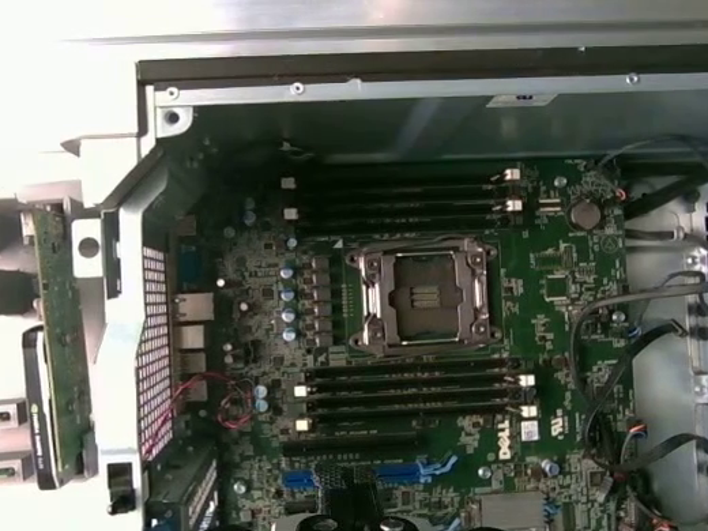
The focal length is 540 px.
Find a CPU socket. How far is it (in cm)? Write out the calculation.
Location: (425, 289)
Opposite edges: (362, 299), (487, 294)
Size in the image = sqrt((487 - 362)^2 + (299 - 294)^2) = 125 px
Physical size: about 8.4 cm
Distance from the camera = focal length * physical size / size in the image = 540 * 8.4 / 125 = 36.3 cm
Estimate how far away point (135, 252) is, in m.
0.224
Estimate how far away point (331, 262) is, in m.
0.361
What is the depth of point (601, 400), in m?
0.347
